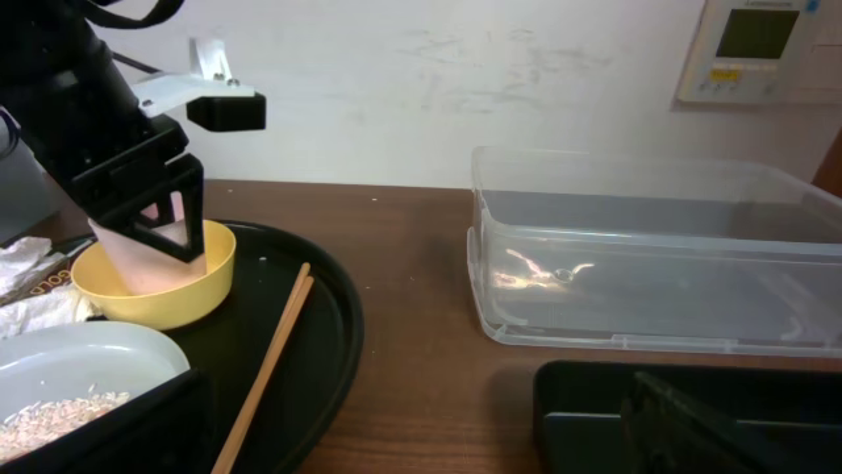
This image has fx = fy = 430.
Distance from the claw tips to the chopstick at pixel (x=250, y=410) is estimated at eight inches.
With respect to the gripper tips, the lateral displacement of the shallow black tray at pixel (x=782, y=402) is nine inches to the right.
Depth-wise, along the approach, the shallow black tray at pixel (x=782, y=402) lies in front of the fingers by five inches.
